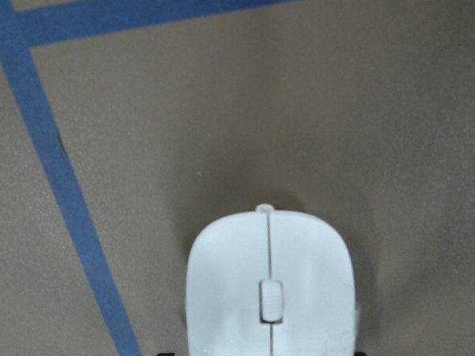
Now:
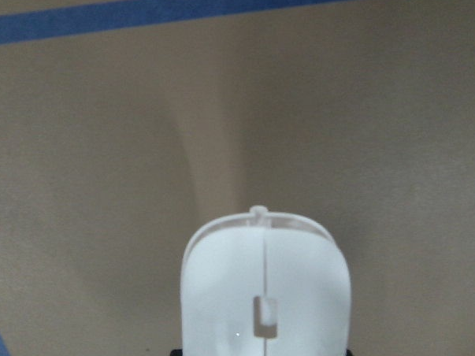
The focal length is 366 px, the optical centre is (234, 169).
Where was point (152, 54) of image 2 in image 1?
[378, 26]
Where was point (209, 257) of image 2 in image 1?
moved
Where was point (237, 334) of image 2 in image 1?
moved
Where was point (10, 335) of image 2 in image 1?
out of view
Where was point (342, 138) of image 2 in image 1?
out of view
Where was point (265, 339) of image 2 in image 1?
moved
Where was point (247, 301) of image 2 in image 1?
moved
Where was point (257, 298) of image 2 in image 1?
moved
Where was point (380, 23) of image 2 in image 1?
out of view
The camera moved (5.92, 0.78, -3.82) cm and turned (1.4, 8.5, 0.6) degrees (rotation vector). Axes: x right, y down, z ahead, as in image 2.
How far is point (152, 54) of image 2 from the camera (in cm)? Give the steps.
Match in image 1: (378, 26)
Lens distortion: small
With the camera's turn undone = (378, 26) rotated by (-1.4, -8.5, -0.6) degrees = (316, 41)
Parallax in x = 316 - 152 = 164 px
Pixels from centre = 316 - 234 = 82 px
Depth = (focal length × move right - pixels from centre × move ahead) / parallax = (366 × 5.92 - 82 × (-3.82)) / 164 = (2166.72 - (-313.24)) / 164 = 2479.96 / 164 = 15.1 cm
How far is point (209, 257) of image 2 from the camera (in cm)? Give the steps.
Match in image 1: it moved, so can't triangulate
Estimated depth ≈ 12.9 cm
